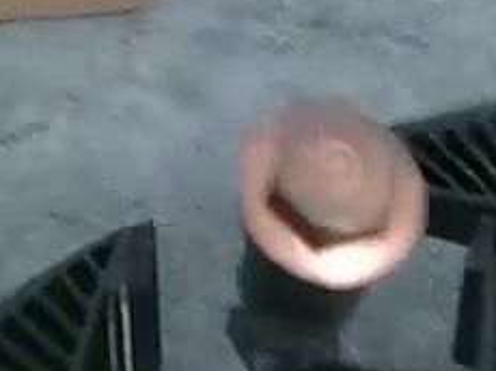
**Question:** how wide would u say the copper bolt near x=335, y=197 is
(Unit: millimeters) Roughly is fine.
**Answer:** Somewhere near 21 millimeters.

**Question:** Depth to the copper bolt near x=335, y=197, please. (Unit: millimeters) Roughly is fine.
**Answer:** 111 millimeters from the camera.

